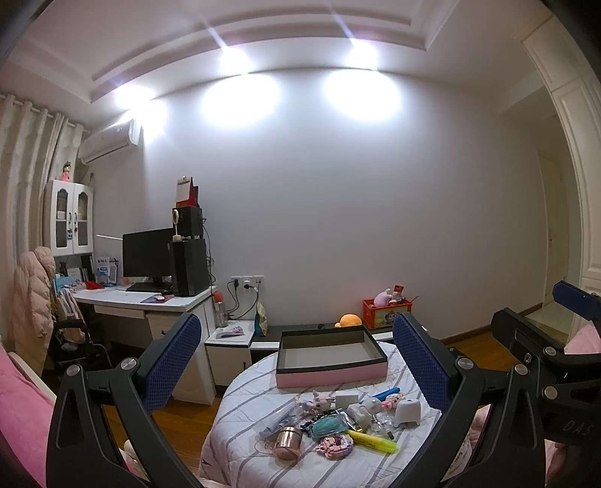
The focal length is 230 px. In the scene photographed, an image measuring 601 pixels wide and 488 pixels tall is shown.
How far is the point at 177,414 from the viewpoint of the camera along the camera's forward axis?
1052mm

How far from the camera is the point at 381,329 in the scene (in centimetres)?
144.0

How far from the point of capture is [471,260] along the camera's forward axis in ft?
5.39

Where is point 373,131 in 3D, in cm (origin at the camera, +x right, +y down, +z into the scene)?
(62.8, -92.1, 161.7)

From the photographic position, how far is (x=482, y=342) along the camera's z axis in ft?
4.86

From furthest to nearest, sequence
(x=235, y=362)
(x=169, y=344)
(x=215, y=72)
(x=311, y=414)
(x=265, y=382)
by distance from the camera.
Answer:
(x=215, y=72), (x=235, y=362), (x=265, y=382), (x=311, y=414), (x=169, y=344)

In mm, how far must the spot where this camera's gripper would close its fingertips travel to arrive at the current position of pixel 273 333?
1529

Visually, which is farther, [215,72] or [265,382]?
[215,72]

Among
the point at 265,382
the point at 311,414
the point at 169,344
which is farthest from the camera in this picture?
the point at 265,382

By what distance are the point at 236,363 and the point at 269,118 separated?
1794 millimetres

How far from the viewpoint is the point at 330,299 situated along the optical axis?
167.3 cm

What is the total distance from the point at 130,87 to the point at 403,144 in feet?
8.25

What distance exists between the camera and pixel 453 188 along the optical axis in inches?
63.90

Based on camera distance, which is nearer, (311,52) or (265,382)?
(265,382)

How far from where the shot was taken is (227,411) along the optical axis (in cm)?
39.3

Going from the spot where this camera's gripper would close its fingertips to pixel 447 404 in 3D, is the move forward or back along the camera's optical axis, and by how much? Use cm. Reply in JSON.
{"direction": "back", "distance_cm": 7.6}

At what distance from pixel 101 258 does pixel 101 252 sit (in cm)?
7.4

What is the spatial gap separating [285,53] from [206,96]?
2.553 feet

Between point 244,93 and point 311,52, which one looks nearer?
point 311,52

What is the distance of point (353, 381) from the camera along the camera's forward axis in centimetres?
49.3

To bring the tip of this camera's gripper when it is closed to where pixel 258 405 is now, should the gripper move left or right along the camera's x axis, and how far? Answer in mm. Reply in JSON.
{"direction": "left", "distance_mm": 79}

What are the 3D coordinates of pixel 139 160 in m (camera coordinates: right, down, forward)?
(-1.425, -0.791, 1.672)

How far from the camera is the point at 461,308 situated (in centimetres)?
166.1

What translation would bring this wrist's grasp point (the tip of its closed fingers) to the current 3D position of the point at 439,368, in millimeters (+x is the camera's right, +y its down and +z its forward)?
(54, 10, -66)

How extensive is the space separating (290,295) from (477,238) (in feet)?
5.75

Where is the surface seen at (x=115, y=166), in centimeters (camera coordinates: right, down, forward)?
(-177.7, -80.2, 168.2)

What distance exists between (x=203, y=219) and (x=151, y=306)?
0.78m
